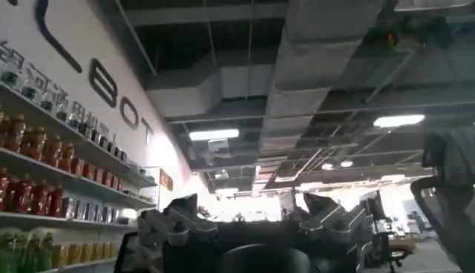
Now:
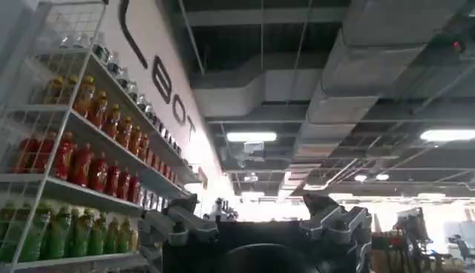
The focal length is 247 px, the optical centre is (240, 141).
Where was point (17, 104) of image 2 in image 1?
out of view
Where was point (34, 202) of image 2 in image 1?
out of view
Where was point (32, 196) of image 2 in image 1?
out of view
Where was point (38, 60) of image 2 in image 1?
out of view
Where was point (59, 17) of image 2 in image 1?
out of view
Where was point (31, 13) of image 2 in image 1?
out of view
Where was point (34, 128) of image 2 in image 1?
out of view
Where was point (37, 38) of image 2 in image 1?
out of view
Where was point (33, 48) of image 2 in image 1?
out of view
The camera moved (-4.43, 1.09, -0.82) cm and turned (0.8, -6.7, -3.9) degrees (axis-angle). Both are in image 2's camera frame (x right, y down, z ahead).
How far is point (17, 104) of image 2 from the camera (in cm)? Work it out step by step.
In image 1: out of view, so can't triangulate
Estimated depth ≈ 76.5 cm
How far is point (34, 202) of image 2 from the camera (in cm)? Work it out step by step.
In image 1: out of view, so can't triangulate
Estimated depth ≈ 62.6 cm
